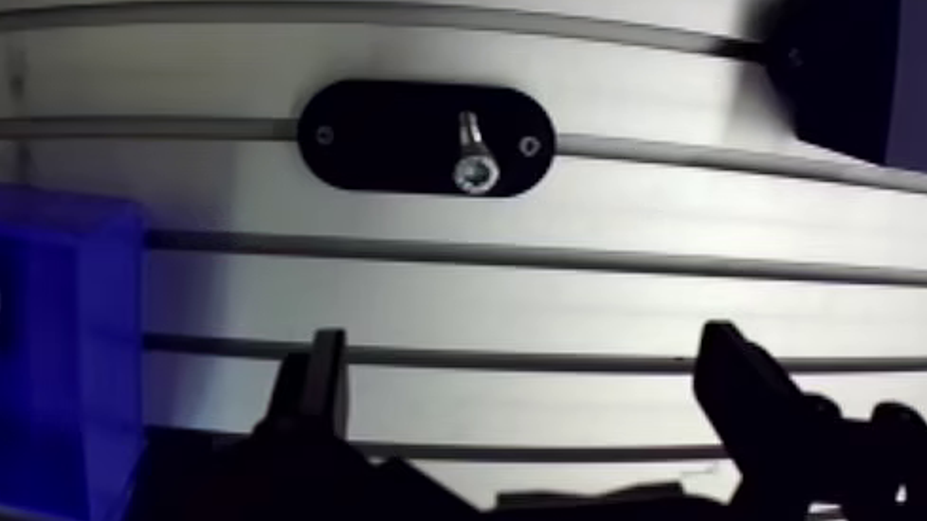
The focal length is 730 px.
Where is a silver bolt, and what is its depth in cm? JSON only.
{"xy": [467, 156], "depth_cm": 24.6}
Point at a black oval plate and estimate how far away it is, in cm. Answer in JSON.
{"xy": [355, 137], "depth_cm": 28.7}
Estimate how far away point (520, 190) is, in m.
0.294
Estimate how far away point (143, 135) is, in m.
0.304
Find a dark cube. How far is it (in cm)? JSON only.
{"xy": [888, 69], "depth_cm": 22.1}
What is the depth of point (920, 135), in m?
0.224
